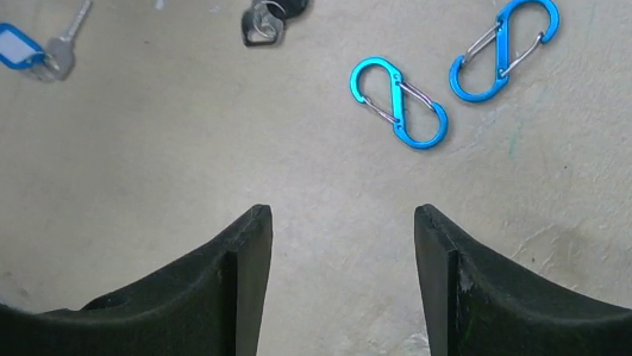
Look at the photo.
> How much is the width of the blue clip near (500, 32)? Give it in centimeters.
1.9 centimeters wide.
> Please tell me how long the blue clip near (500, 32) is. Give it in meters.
It comes to about 0.051 meters.
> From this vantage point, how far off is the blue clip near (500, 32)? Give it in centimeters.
The blue clip near (500, 32) sits about 19.3 centimeters away.
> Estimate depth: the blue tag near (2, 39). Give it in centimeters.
Around 29.3 centimeters.
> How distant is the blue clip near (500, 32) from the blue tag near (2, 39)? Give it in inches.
Somewhere around 11.8 inches.
